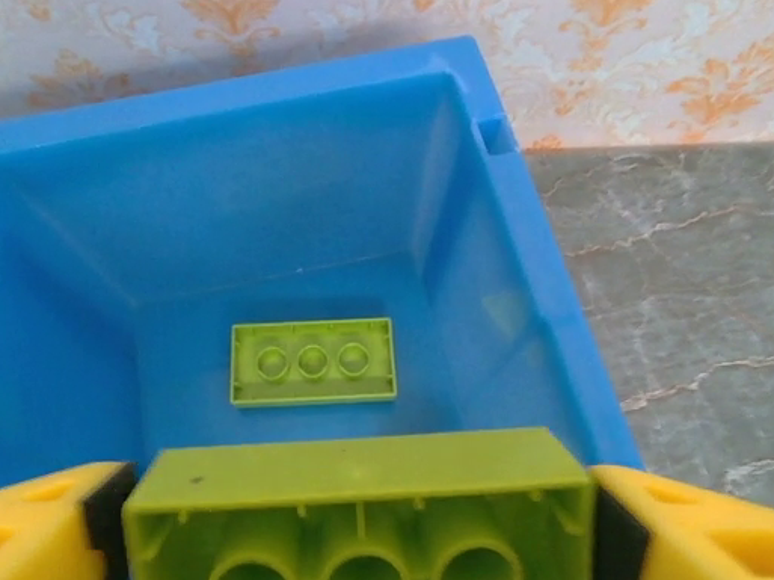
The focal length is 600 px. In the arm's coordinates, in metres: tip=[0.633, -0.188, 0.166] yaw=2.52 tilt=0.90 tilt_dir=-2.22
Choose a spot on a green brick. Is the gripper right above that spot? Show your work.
Green brick: pixel (441, 532)
Going straight down, the gripper lands at: (356, 493)
Error right in the picture ≈ 0.012 m
Error up in the picture ≈ -0.006 m
Picture right, in the arm's axes = (cos(yaw), sin(yaw)) = (cos(2.52), sin(2.52)) = (-0.813, 0.582)
Picture up, in the arm's axes = (-sin(yaw), cos(yaw)) = (-0.582, -0.813)
Move = error right × picture right + error up × picture up = 0.012 × (-0.813, 0.582) + (-0.006) × (-0.582, -0.813) = (-0.006, 0.012) m
Goal = tip + move = (0.633, -0.188) + (-0.006, 0.012) = (0.627, -0.176) m
Length of the move = √((-0.006)² + 0.012²) = 0.013 m
Lined up (within 0.02 m)? 0.013 < 0.02, so yes
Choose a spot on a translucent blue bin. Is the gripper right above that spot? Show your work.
Translucent blue bin: pixel (109, 234)
Going straight down, the gripper lands at: (356, 493)
Error right in the picture ≈ -0.082 m
Error up in the picture ≈ 0.091 m
Picture right, in the arm's axes = (cos(yaw), sin(yaw)) = (cos(2.52), sin(2.52)) = (-0.813, 0.582)
Picture up, in the arm's axes = (-sin(yaw), cos(yaw)) = (-0.582, -0.813)
Move = error right × picture right + error up × picture up = -0.082 × (-0.813, 0.582) + 0.091 × (-0.582, -0.813) = (0.014, -0.122) m
Goal = tip + move = (0.633, -0.188) + (0.014, -0.122) = (0.647, -0.310) m
Length of the move = √(0.014² + (-0.122)²) = 0.123 m
Lined up (within 0.02 m)? 0.123 ≥ 0.02, so no
